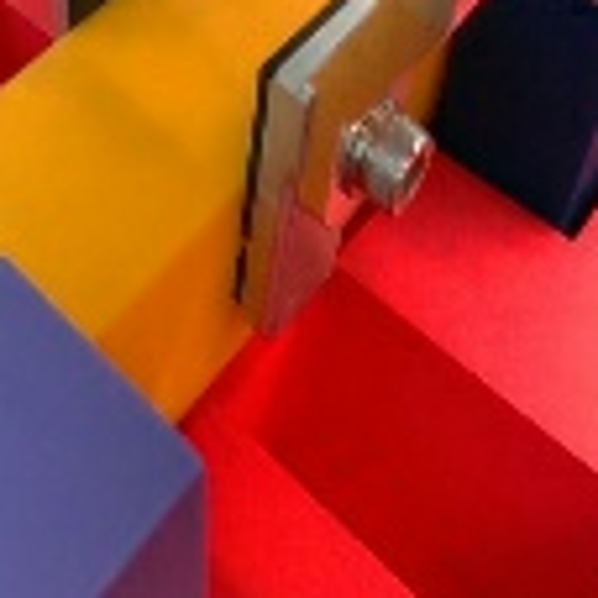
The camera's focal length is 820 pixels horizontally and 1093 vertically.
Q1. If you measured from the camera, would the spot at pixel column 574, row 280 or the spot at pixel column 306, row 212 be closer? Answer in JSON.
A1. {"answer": "spot at pixel column 306, row 212"}

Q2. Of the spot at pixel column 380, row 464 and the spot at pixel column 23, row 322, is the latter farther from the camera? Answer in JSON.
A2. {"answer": false}

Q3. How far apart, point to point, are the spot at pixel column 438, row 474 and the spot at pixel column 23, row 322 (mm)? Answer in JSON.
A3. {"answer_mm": 106}

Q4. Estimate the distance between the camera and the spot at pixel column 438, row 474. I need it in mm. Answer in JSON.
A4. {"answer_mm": 166}

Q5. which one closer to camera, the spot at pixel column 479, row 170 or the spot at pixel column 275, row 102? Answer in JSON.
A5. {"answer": "spot at pixel column 275, row 102"}

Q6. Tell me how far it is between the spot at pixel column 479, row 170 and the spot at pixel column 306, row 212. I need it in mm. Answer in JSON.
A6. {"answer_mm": 67}

